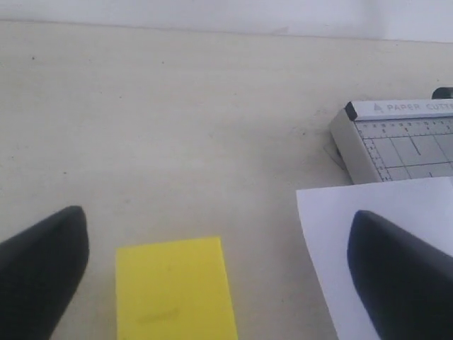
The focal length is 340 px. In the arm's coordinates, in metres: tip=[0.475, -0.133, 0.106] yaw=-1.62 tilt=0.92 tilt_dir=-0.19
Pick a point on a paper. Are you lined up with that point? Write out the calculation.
Paper: pixel (173, 292)
Going straight down, the gripper lands at: (187, 282)
Error right in the picture ~ -0.008 m
Error up in the picture ~ -0.005 m
Picture right, in the arm's axes = (cos(yaw), sin(yaw)) = (cos(-1.62), sin(-1.62)) = (-0.049, -0.999)
Picture up, in the arm's axes = (-sin(yaw), cos(yaw)) = (0.999, -0.049)
Move = error right * picture right + error up * picture up = -0.008 * (-0.049, -0.999) + (-0.005) * (0.999, -0.049) = (-0.005, 0.008) m
New position = tip + move = (0.475, -0.133) + (-0.005, 0.008) = (0.470, -0.125) m
Distance to move = sqrt((-0.005)**2 + 0.008**2) = 0.009 m
Lined up (within 0.02 m)? 0.009 < 0.02, so yes
